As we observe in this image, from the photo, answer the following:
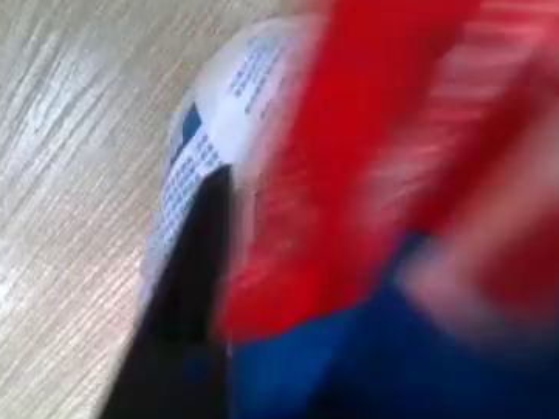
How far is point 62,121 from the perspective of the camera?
173 mm

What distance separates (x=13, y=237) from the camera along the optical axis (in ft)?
0.64

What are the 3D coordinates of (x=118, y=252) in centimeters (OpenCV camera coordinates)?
(-6.3, 1.7, 19.4)

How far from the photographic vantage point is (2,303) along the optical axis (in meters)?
0.21

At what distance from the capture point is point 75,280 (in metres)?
0.20

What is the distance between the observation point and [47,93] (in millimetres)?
169

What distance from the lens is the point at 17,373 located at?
0.23m

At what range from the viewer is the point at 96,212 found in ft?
0.61

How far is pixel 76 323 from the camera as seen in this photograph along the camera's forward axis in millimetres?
212

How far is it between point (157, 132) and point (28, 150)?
0.05 metres

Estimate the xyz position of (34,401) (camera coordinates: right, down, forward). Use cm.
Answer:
(-11.9, 9.3, 23.6)

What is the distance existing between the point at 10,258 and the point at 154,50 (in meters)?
0.11

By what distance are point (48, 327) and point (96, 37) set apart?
12.8cm

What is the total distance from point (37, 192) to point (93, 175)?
0.03m

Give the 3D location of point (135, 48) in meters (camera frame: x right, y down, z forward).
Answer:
(-0.047, -0.052, 0.160)

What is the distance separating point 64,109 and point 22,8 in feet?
0.11

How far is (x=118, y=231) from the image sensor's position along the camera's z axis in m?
0.19
